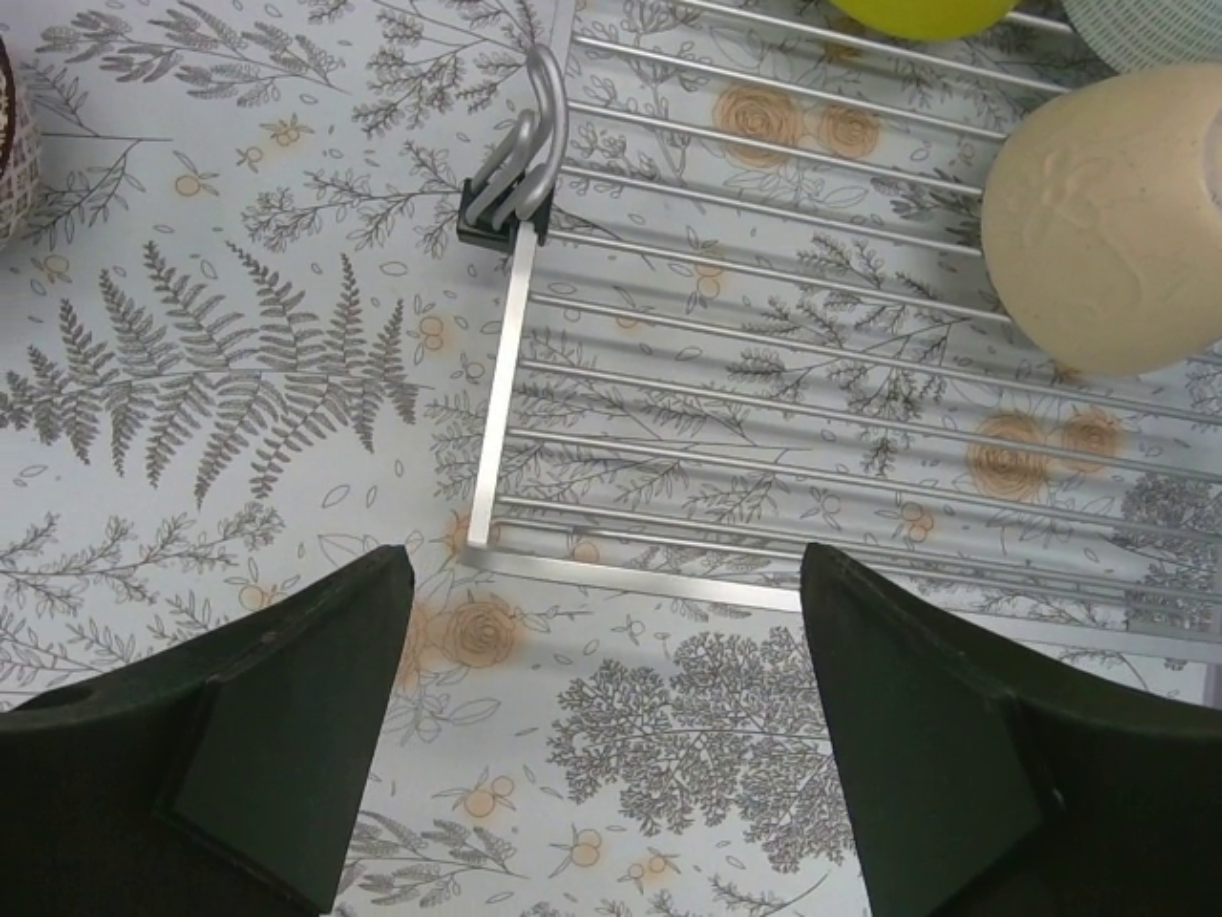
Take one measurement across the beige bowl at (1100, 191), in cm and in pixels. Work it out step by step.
Actual size ≈ 9.9 cm
Edge pixels: (1101, 83), (1101, 371)
Size in the image = 371 − 83 = 288 px
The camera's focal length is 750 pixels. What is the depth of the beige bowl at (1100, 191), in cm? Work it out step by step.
Distance = focal length × actual size ÷ size in the image = 750 × 9.9 ÷ 288 = 25.8 cm
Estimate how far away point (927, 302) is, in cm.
32.0
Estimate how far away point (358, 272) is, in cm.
29.3
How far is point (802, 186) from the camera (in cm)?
31.8
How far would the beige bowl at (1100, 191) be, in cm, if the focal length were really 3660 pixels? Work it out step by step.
Distance = focal length × actual size ÷ size in the image = 3660 × 9.9 ÷ 288 = 125.8 cm
